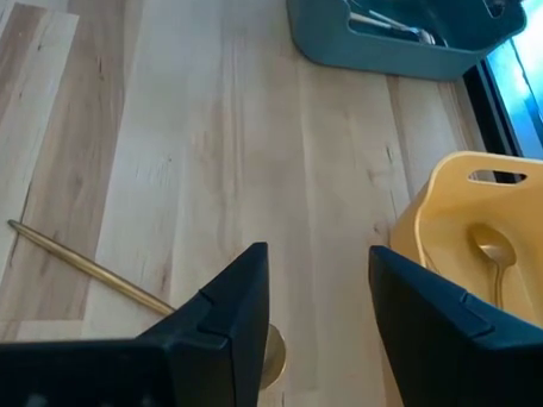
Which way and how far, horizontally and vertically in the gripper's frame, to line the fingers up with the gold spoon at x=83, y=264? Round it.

It's 13 centimetres left and 6 centimetres down.

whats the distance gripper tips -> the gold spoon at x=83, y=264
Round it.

About 17 centimetres straight-line.

